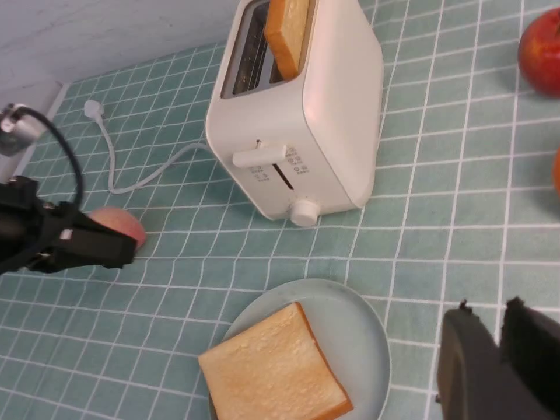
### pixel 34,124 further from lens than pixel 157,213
no

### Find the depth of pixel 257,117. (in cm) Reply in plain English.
From the viewpoint of this photo, pixel 257,117 is 47.8 cm away.

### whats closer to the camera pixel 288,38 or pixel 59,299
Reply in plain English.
In the depth comparison of pixel 288,38 and pixel 59,299, the closer one is pixel 288,38.

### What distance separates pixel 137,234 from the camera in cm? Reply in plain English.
Seen from the camera, pixel 137,234 lies at a depth of 70.4 cm.

